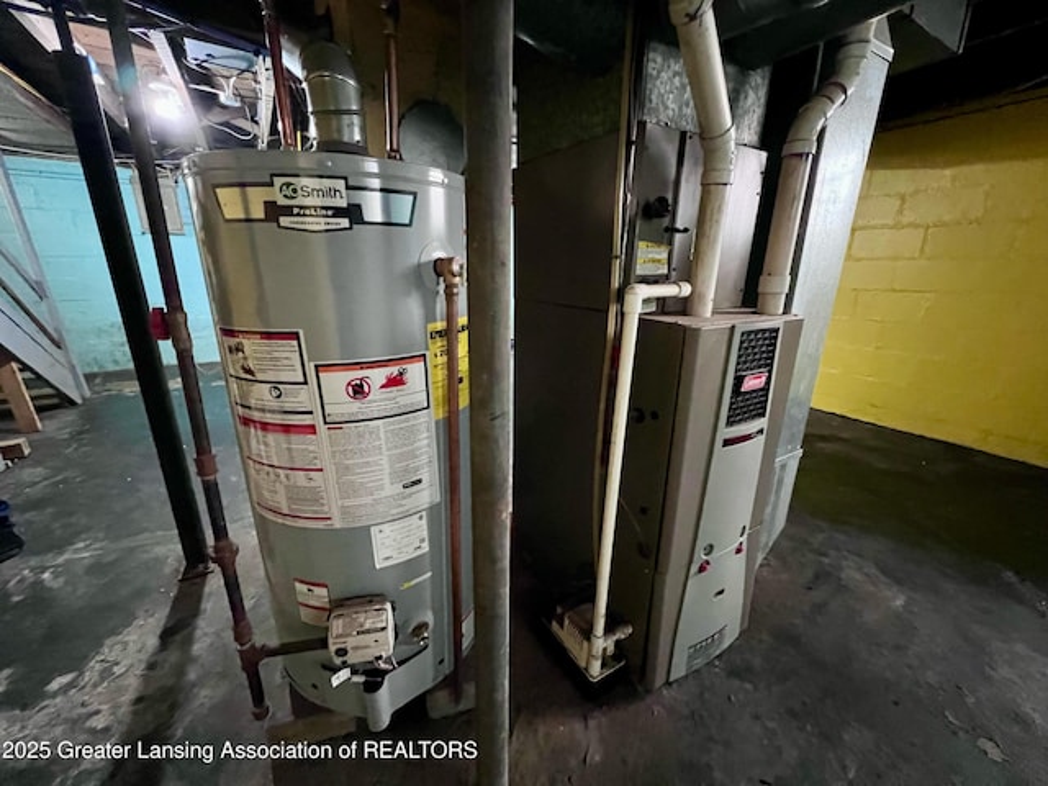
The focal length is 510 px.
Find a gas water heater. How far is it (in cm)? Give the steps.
Location: (343, 406)
Edge pixels: (308, 156), (387, 721)
Span in pixels = √((387 - 308)² + (721 - 156)²) = 570 px
True span ≈ 129.2 cm
Depth = focal length · true span / span in pixels = 510 · 129.2 / 570 = 115.6 cm
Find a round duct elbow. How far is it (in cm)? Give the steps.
Location: (333, 99)
Edge pixels: (320, 41), (346, 151)
Span in pixels = √((346 - 320)² + (151 - 41)²) = 113 px
True span ≈ 26.4 cm
Depth = focal length · true span / span in pixels = 510 · 26.4 / 113 = 119.2 cm
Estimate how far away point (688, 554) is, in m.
1.468
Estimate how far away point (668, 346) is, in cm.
131.8
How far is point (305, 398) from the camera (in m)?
1.110
